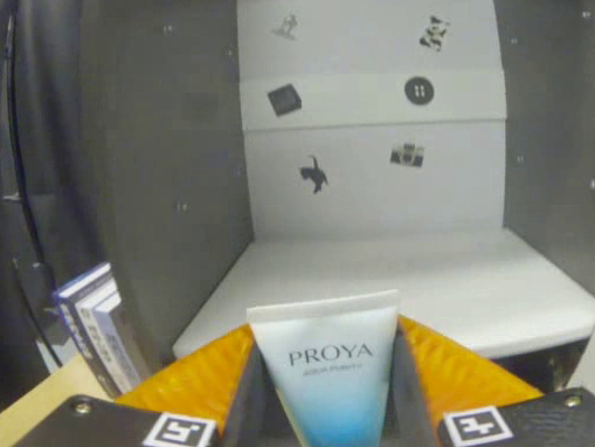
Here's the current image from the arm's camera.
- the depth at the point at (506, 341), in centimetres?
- 24.0 centimetres.
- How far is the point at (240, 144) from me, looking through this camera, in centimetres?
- It's roughly 48.3 centimetres from the lens.
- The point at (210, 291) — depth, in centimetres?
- Estimated at 37.0 centimetres.
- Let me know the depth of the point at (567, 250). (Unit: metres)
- The point at (567, 250) sits about 0.298 metres away.
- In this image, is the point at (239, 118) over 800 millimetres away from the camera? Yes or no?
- No
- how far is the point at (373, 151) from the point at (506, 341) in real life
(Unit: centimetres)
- Best guess: 32.5 centimetres.
